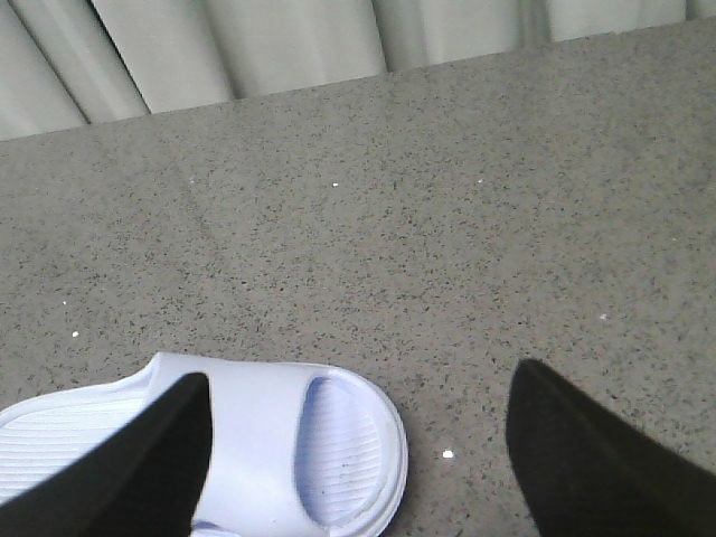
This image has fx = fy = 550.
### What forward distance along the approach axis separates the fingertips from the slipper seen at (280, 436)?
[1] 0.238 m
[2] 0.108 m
2

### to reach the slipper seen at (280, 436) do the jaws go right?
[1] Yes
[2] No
2

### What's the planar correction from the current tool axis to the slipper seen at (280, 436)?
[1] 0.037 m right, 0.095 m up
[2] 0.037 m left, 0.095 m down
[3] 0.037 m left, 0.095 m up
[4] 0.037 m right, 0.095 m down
2

